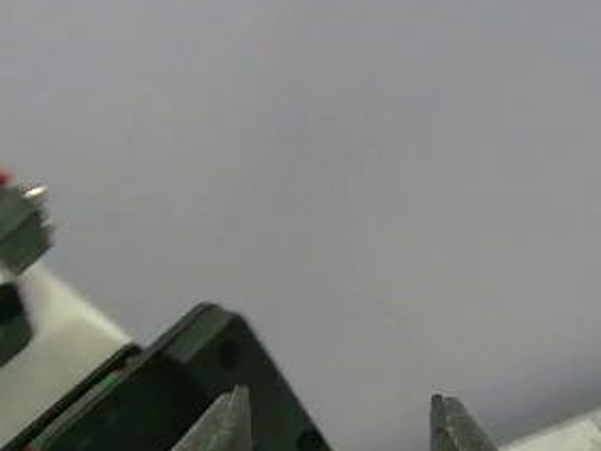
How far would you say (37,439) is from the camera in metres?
0.210

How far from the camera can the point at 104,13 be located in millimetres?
598

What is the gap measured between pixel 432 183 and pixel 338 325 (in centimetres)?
15.1

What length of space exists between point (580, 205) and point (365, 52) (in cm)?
23.1

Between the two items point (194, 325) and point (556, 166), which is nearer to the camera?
point (194, 325)

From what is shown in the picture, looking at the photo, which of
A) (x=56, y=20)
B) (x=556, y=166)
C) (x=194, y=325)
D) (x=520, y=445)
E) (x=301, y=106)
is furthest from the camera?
(x=520, y=445)

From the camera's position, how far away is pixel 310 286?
0.711 m

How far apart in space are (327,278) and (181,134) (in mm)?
170

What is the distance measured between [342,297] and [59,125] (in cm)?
26.2

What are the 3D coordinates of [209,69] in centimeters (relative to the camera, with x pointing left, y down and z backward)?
(6.3, -11.0, -62.1)

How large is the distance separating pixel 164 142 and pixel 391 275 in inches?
8.56

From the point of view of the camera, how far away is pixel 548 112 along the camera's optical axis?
66.2 centimetres

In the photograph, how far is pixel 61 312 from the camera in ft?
0.732

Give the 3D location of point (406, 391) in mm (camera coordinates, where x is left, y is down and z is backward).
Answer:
(-100, 156, -773)

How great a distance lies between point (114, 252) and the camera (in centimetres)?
67.9

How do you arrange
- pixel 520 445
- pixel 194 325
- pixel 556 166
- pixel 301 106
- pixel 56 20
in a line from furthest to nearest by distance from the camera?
pixel 520 445 > pixel 556 166 > pixel 301 106 > pixel 56 20 > pixel 194 325

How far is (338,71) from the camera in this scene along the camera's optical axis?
2.070ft

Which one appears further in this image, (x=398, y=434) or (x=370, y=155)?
(x=398, y=434)

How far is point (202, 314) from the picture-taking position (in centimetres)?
22.6

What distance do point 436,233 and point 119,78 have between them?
27.6 centimetres

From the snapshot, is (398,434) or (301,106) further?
(398,434)

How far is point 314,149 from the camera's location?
656mm

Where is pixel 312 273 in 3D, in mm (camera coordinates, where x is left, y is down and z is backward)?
(-11, 41, -706)
